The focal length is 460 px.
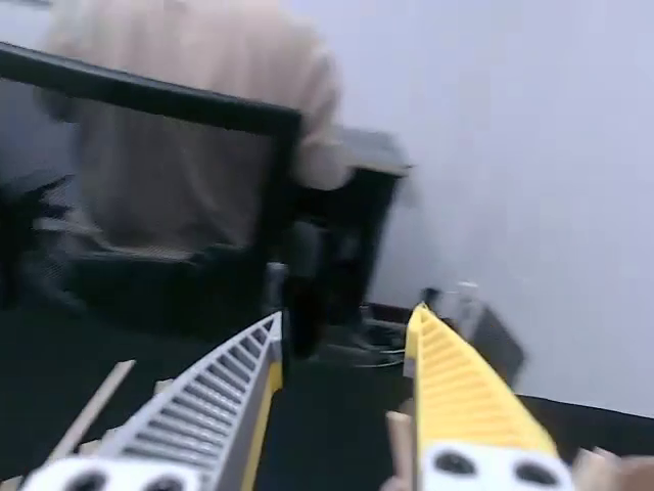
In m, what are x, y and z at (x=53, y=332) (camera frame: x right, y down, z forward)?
(-0.251, 0.089, 0.448)

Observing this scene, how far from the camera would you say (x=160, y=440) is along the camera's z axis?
8.2 cm

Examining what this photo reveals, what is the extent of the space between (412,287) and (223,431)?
1.731m

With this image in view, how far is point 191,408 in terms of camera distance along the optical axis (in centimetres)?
9.1

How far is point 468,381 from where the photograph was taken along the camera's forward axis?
0.322ft

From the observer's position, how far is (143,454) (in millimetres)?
78

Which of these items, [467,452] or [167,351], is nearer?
[467,452]

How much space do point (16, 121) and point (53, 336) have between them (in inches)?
10.51

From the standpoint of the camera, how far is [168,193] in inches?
23.38

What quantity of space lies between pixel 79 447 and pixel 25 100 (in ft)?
1.288

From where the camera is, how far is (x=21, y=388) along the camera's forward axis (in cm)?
38.0

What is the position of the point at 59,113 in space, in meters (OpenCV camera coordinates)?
(-0.295, -0.146, 0.538)

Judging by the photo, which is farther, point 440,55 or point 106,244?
point 440,55

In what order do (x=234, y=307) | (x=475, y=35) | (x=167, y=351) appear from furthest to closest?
(x=475, y=35) → (x=234, y=307) → (x=167, y=351)

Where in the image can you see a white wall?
(531,153)

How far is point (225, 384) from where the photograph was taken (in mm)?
98

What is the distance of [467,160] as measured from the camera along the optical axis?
1.596 metres

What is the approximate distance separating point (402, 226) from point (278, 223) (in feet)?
3.786
